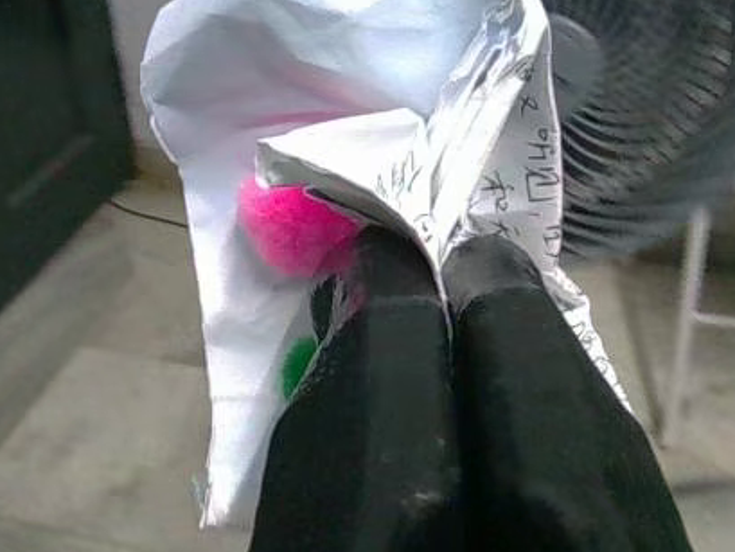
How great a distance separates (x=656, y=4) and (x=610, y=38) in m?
0.029

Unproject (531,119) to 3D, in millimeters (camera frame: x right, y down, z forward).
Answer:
(24, -23, 106)

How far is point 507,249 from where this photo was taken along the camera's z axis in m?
0.085

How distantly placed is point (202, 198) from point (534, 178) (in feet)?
0.185

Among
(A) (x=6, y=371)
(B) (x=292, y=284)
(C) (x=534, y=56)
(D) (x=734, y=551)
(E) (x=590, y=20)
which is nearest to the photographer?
(C) (x=534, y=56)

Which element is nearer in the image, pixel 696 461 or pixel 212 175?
pixel 212 175

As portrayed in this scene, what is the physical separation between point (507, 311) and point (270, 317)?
0.062 metres

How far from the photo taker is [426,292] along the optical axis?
0.231 feet

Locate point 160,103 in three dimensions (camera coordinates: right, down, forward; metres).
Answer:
(-0.034, -0.029, 0.118)

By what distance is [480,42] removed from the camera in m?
0.104

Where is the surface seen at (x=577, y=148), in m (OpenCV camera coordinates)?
(0.121, -0.073, 0.410)

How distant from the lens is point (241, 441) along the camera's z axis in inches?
4.70

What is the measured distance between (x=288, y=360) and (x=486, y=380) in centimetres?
6.5

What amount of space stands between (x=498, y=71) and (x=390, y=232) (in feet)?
0.107

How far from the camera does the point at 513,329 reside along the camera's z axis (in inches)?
2.62

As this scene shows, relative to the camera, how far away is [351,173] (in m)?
0.086

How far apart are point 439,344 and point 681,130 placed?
38.4 cm

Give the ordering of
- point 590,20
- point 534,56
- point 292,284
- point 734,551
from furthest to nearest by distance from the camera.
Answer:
point 734,551, point 590,20, point 292,284, point 534,56

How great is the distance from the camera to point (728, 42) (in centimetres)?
37.6

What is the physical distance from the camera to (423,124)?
0.314ft

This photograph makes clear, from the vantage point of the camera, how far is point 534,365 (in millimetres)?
63

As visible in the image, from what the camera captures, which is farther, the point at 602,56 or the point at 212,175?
the point at 602,56

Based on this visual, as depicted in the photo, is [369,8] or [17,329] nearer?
[369,8]
